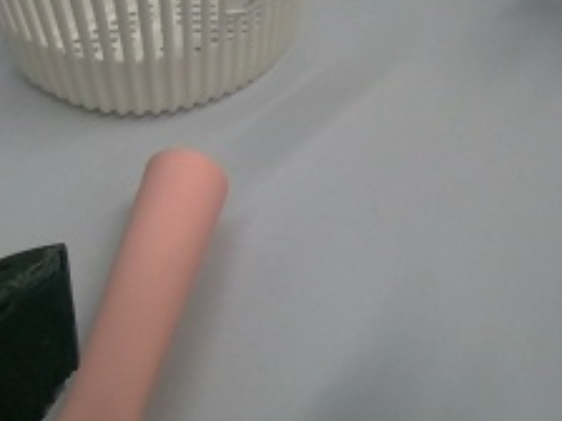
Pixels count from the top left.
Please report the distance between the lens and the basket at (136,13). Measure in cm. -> I'd say 20.9 cm.
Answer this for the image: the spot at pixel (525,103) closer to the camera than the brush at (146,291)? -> No.
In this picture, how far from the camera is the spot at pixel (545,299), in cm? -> Somewhere near 20.2 cm.
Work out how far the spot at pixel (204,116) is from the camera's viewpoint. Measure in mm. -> That's 251 mm.
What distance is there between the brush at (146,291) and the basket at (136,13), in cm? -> Straight line: 11.0 cm.
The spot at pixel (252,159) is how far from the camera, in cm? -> That's 23.6 cm.
